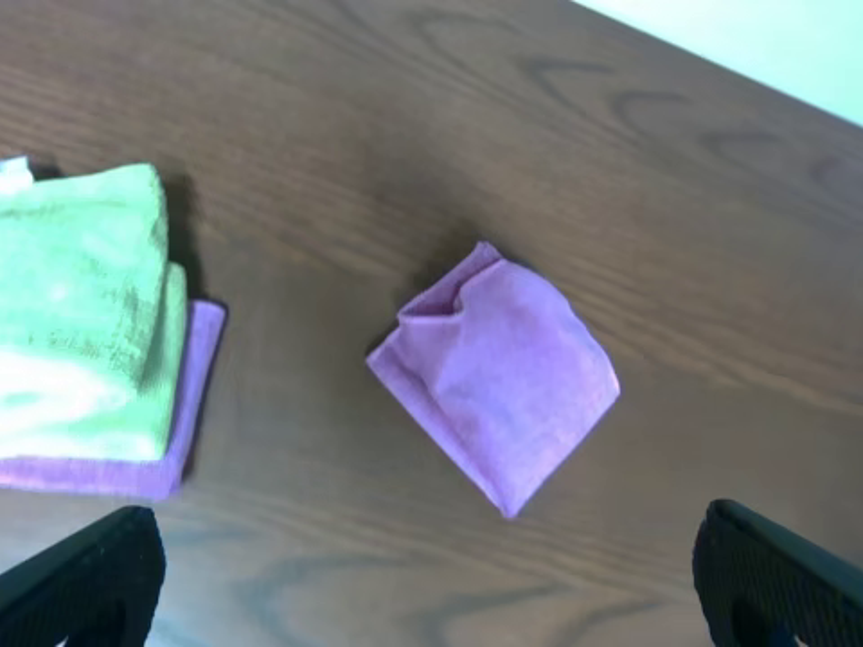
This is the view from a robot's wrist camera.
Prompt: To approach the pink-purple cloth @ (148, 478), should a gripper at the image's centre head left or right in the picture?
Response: left

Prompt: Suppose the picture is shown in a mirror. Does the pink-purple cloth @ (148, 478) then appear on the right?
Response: yes

